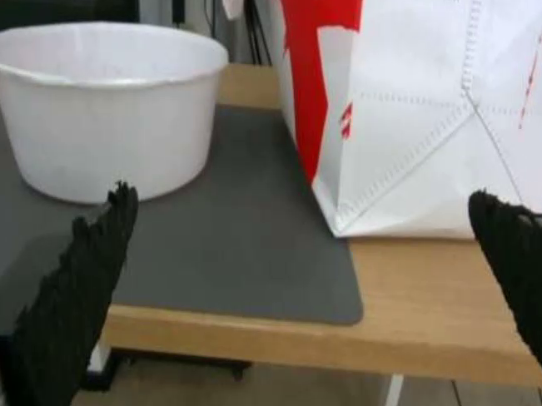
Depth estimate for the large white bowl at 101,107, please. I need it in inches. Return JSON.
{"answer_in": 12.4}
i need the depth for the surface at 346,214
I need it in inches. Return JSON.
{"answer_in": 13.3}
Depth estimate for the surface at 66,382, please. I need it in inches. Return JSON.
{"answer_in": 3.3}
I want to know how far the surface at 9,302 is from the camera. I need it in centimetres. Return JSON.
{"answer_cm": 7.5}
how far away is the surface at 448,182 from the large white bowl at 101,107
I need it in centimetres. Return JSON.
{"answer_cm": 28.4}
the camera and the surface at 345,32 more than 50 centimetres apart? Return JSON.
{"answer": false}
